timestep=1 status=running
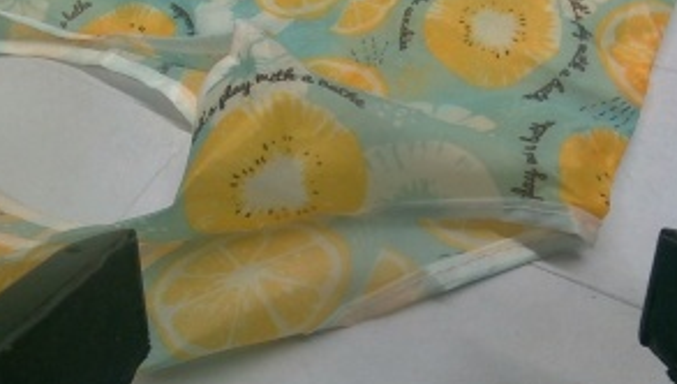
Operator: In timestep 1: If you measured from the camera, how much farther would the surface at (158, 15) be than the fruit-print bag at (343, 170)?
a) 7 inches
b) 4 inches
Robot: b
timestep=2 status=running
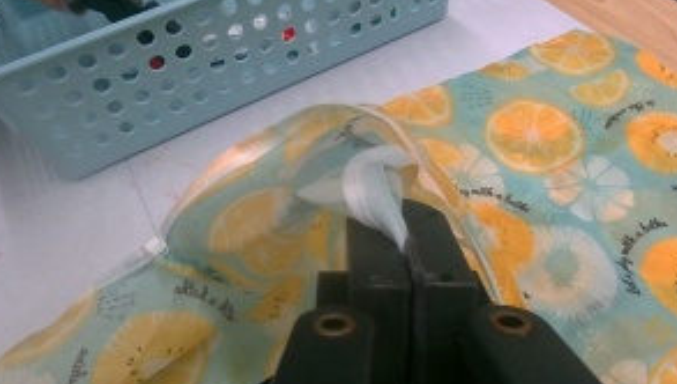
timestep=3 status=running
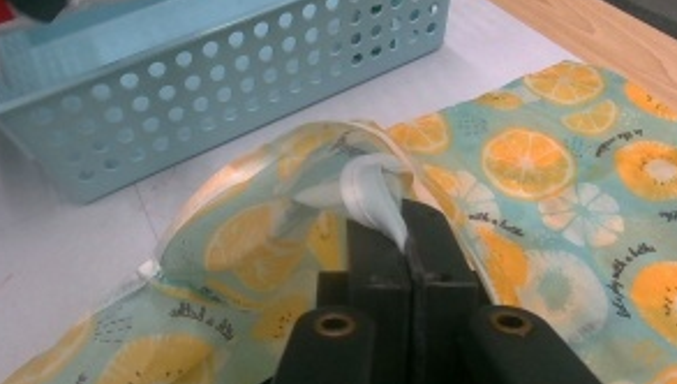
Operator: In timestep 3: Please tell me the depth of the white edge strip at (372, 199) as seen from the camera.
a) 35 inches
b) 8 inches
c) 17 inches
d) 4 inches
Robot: d
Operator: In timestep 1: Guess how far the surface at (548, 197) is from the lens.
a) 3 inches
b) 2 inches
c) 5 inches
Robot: c
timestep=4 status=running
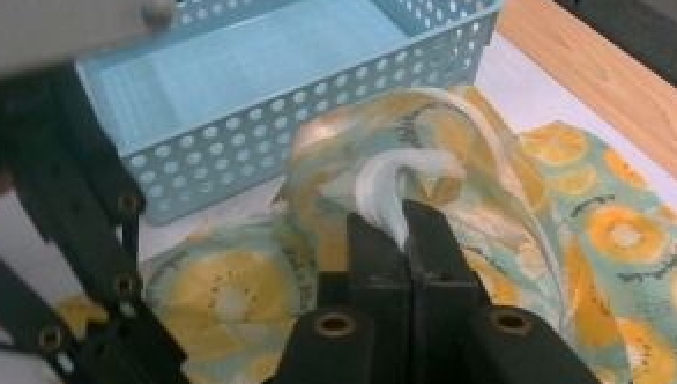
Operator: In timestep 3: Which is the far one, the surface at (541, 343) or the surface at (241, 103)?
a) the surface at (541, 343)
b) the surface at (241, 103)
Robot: b
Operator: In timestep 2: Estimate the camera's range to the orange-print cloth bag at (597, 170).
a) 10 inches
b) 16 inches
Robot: a
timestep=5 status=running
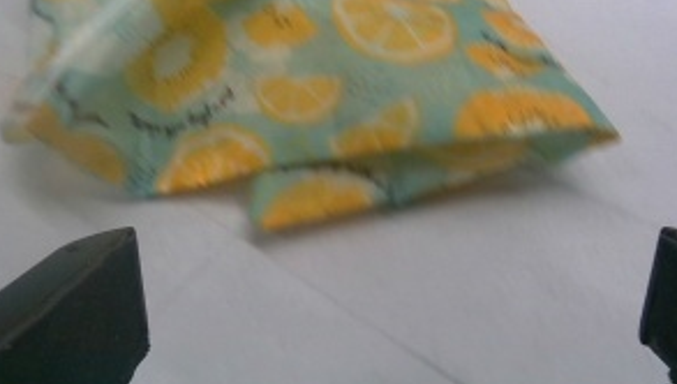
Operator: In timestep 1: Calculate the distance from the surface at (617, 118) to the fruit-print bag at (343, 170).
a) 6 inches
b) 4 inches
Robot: b
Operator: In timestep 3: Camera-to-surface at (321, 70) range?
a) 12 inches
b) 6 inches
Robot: a
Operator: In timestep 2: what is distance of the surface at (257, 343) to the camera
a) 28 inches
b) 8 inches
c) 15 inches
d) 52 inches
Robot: b
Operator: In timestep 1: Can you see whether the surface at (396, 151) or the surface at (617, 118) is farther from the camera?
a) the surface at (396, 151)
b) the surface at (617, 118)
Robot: b
